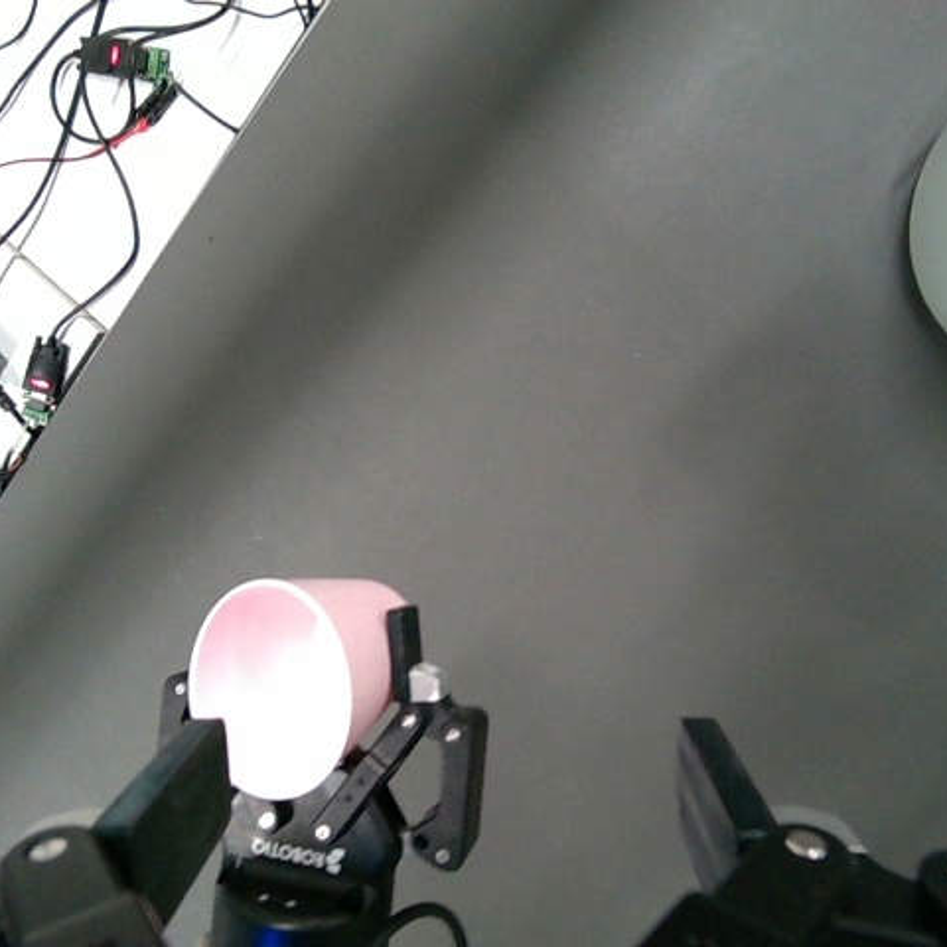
Wider than 20 cm? I mean the pink cup. (Y/N)
=> N
depth from camera for the pink cup
=> Approximately 34.2 cm
